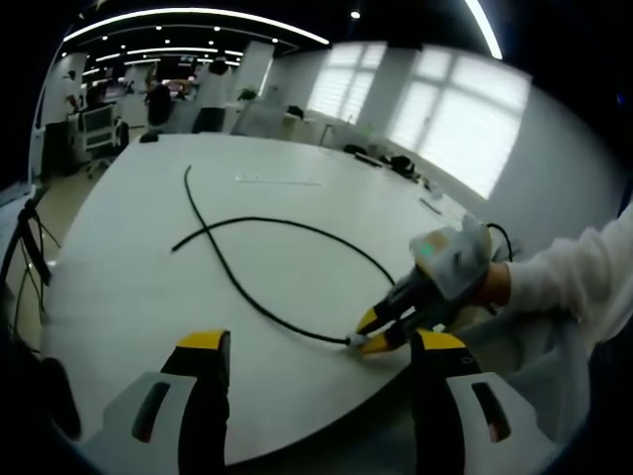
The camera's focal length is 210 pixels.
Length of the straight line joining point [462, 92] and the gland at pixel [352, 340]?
I get 2.85m.
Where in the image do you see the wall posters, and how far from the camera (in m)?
This photo doesn't show any wall posters.
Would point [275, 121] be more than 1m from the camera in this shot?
Yep.
